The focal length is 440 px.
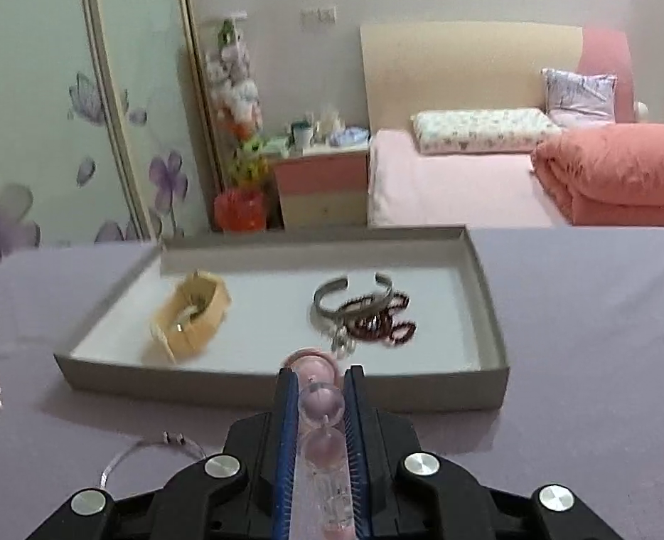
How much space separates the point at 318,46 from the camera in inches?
80.31

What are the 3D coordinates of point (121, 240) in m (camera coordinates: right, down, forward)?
(-0.799, -0.112, 1.537)

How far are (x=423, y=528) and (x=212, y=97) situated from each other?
88.21 inches

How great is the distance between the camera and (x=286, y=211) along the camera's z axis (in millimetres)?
2132

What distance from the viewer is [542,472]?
0.20 meters

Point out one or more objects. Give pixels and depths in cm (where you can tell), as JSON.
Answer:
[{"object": "dark red bead string", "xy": [382, 325]}, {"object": "cream watch", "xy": [190, 317], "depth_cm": 36.0}, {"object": "pink bead bracelet", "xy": [328, 450]}, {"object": "grey tray", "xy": [227, 383], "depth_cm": 26.4}, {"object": "silver cuff", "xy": [350, 289], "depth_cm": 39.3}, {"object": "thin silver bangle", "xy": [152, 450]}]

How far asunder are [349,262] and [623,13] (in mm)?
2458

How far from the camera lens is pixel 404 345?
1.044ft

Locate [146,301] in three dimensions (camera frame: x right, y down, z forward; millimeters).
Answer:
(-186, 31, 413)

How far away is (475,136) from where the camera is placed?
1702mm

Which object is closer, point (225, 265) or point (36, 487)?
point (36, 487)

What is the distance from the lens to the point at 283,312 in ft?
1.23

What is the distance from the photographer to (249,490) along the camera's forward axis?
75 mm

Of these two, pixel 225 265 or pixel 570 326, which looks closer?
pixel 570 326

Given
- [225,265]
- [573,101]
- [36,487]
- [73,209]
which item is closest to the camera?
[36,487]

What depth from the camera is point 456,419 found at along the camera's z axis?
251 millimetres

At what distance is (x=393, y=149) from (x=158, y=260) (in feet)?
5.19

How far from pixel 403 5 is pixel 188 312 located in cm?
209.9
